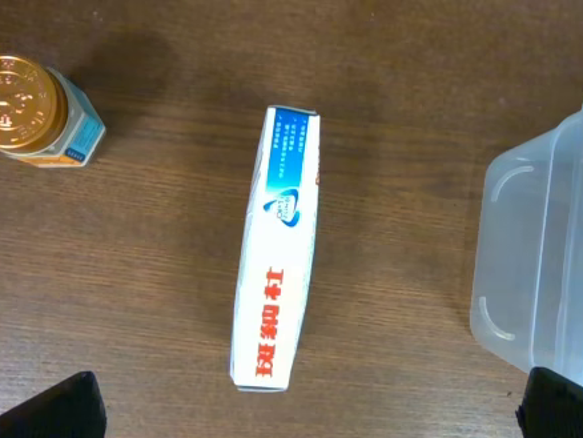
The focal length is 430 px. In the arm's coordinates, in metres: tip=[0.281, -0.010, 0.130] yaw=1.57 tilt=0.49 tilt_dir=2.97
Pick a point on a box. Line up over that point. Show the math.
Box: at (278, 241)
Going straight down, the gripper lands at: (294, 325)
Gap right in the image ≈ -0.007 m
Gap up in the image ≈ 0.036 m
Image right, in the arm's axes = (cos(yaw), sin(yaw)) = (cos(1.57), sin(1.57)) = (0.001, 1.000)
Image up, in the arm's axes = (-sin(yaw), cos(yaw)) = (-1.000, 0.001)
Move = gap right * image right + gap up * image up = -0.007 * (0.001, 1.000) + 0.036 * (-1.000, 0.001) = (-0.036, -0.007) m
Target = tip + move = (0.281, -0.010) + (-0.036, -0.007) = (0.245, -0.017) m
Length of the move = sqrt((-0.036)^2 + (-0.007)^2) = 0.037 m
Already lined up (within 0.02 m)? 0.037 >= 0.02, so no
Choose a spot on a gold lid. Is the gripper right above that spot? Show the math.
Gold lid: at (12, 105)
Going straight down, the gripper lands at: (294, 325)
Gap right in the image ≈ -0.115 m
Gap up in the image ≈ 0.090 m
Image right, in the arm's axes = (cos(yaw), sin(yaw)) = (cos(1.57), sin(1.57)) = (0.001, 1.000)
Image up, in the arm's axes = (-sin(yaw), cos(yaw)) = (-1.000, 0.001)
Move = gap right * image right + gap up * image up = -0.115 * (0.001, 1.000) + 0.090 * (-1.000, 0.001) = (-0.090, -0.115) m
Target = tip + move = (0.281, -0.010) + (-0.090, -0.115) = (0.191, -0.125) m
Length of the move = sqrt((-0.090)^2 + (-0.115)^2) = 0.146 m
Lined up (within 0.02 m)? 0.146 >= 0.02, so no
